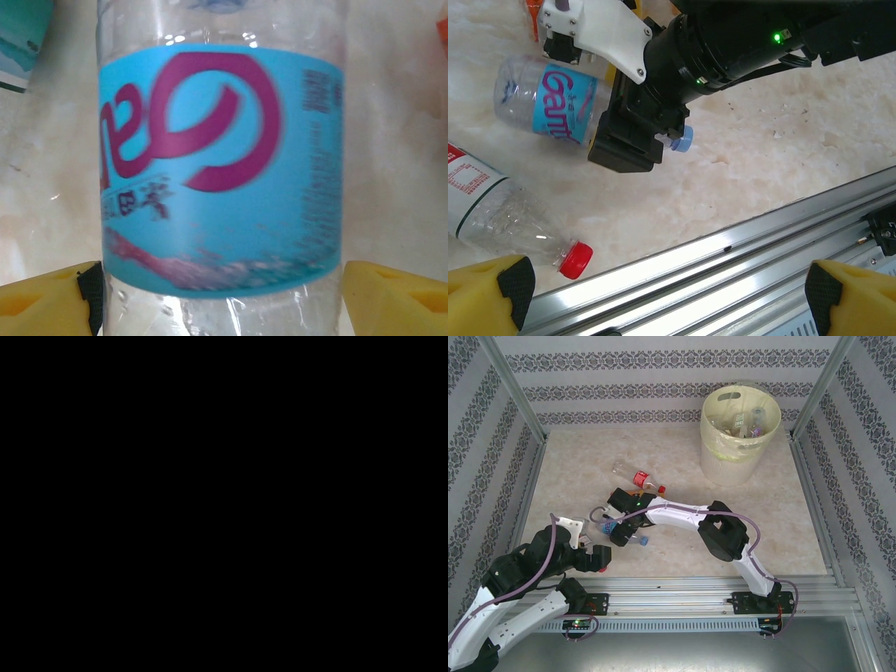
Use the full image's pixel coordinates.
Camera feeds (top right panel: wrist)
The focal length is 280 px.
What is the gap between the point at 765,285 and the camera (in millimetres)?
349

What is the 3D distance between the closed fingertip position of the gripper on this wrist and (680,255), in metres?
0.237

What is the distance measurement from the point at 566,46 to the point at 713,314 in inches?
12.18

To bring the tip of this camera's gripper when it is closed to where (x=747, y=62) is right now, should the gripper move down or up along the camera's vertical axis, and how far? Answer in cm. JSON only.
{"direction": "up", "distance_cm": 10.1}

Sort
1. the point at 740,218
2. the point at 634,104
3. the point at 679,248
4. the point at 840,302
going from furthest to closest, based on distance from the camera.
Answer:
1. the point at 740,218
2. the point at 679,248
3. the point at 634,104
4. the point at 840,302

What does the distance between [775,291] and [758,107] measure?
25.6cm

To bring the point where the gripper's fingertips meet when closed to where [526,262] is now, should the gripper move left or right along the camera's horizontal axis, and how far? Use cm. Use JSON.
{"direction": "left", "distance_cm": 4.7}

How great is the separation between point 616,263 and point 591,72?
22.6 centimetres

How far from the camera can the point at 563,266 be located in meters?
0.241

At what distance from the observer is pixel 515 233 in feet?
0.749

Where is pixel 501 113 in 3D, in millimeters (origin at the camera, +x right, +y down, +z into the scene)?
(-153, -52, 252)

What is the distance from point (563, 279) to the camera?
0.900 feet

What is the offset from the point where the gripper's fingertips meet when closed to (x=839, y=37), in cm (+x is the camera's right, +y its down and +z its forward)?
(8.1, -9.7, 3.6)

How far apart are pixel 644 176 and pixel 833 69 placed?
0.412 metres

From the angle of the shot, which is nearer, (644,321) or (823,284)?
(823,284)

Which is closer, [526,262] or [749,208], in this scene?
[526,262]

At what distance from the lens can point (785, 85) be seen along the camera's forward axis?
17.36 inches

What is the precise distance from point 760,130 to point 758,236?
0.502 feet

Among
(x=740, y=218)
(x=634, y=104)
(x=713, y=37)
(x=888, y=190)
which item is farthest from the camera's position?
(x=888, y=190)

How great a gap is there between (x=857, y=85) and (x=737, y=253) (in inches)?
15.92

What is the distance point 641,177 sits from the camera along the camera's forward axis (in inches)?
12.83

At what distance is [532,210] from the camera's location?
0.240m

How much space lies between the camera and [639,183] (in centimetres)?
32.3

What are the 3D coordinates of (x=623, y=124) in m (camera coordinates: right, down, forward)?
(-0.033, -0.035, 0.207)

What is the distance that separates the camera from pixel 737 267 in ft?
1.122

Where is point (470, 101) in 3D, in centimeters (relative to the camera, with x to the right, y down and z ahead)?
(-20.4, -7.2, 28.3)

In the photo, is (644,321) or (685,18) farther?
(644,321)
